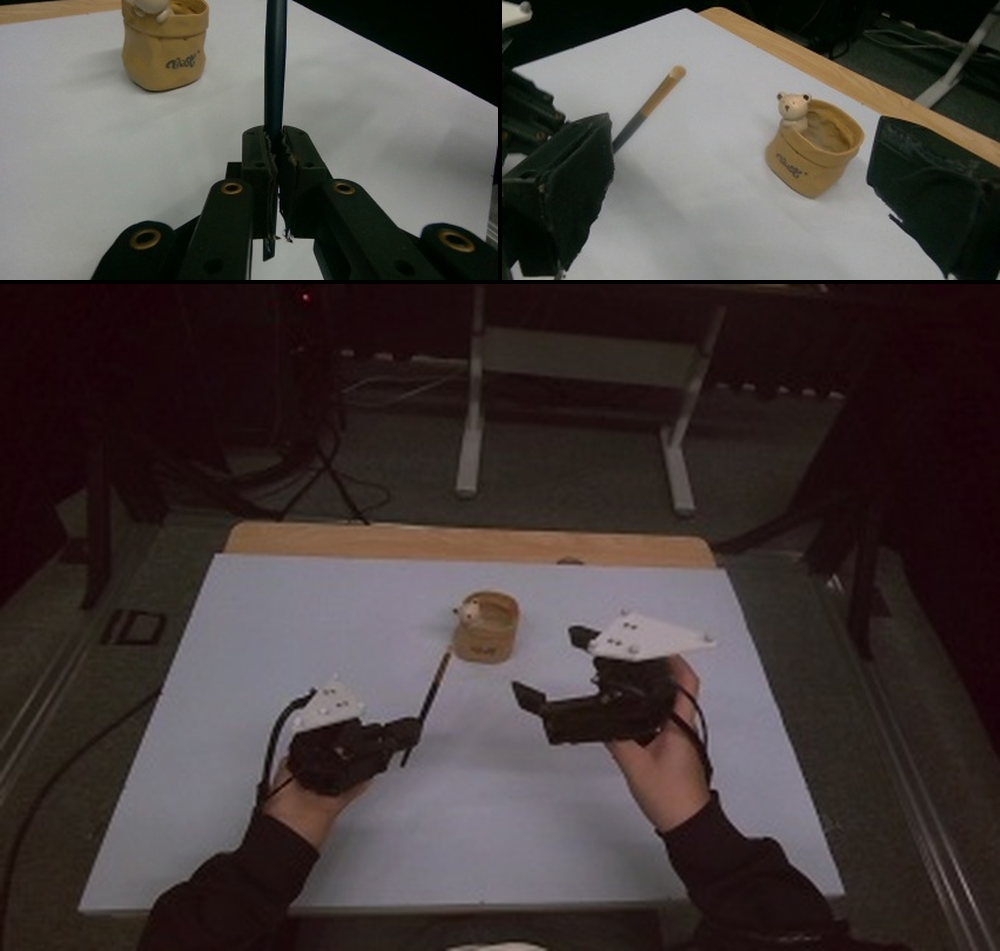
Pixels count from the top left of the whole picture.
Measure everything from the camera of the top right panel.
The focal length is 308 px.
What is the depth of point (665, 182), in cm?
33.8
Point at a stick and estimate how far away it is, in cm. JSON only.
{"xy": [648, 103], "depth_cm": 20.6}
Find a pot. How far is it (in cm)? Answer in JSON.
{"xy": [812, 150], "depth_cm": 28.3}
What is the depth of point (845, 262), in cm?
28.1
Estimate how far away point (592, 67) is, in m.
0.484
